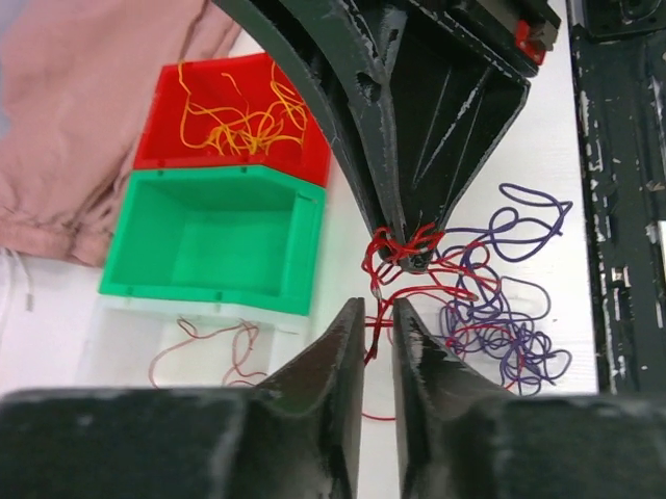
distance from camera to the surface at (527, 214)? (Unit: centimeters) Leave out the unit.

38.0

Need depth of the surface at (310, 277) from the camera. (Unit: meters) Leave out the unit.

0.402

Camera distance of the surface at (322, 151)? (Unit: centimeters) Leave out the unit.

43.2

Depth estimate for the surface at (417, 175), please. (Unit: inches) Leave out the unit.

5.9

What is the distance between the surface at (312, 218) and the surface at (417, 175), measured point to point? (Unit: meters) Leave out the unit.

0.268

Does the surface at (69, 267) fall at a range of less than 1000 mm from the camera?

yep

